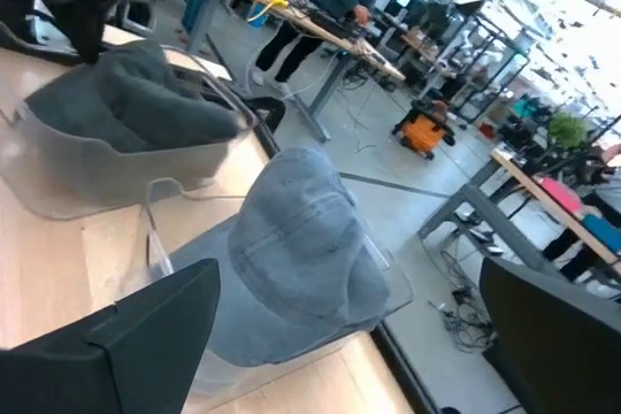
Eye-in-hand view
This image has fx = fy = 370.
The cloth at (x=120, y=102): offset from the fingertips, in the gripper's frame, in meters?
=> Go 0.191 meters left, 0.027 meters up and 0.263 meters forward.
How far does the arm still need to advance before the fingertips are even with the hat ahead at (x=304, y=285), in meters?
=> 0.166 meters in the pointing direction.
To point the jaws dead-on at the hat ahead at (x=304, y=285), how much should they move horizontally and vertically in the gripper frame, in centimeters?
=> Go 1.7 centimeters left and 10.9 centimeters down.
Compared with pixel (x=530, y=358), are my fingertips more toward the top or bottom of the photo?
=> The fingertips are closer to the top edge than pixel (x=530, y=358).
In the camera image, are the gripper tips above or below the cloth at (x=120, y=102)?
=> The gripper tips appear below the cloth at (x=120, y=102) in the camera image.
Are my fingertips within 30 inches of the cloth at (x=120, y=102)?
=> yes
